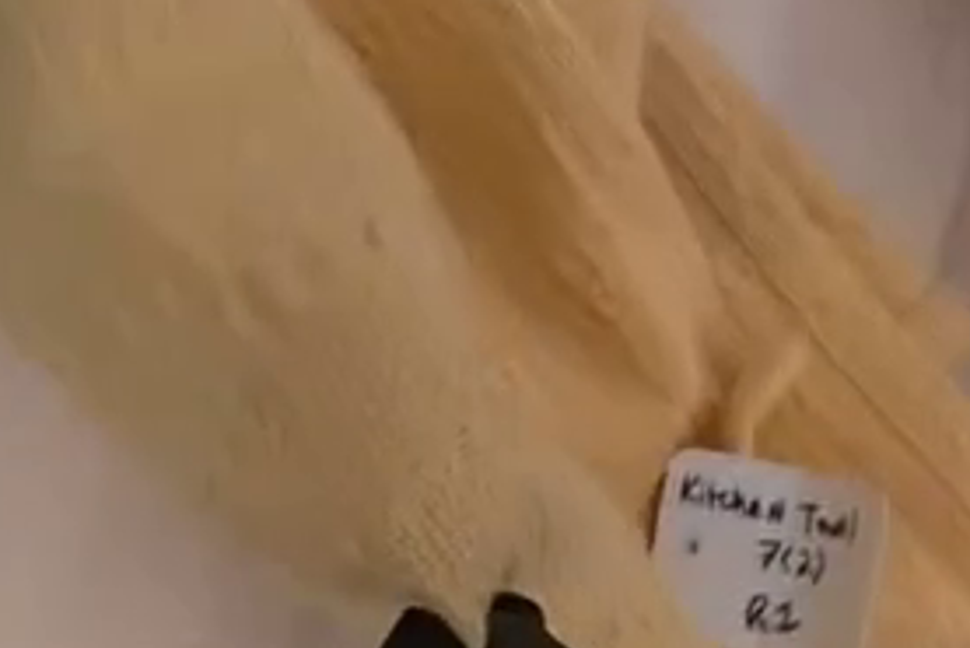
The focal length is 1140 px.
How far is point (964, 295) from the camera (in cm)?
23.2
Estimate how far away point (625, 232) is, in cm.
20.6
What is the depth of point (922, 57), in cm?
23.3
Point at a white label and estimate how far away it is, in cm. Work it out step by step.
Position in the image: (768, 558)
Edge pixels: (655, 536), (873, 588)
Span in pixels = √((873 - 655)² + (588 - 536)²) = 224 px
True span ≈ 4.4 cm
Depth = focal length × true span / span in pixels = 1140 × 4.4 / 224 = 22.4 cm
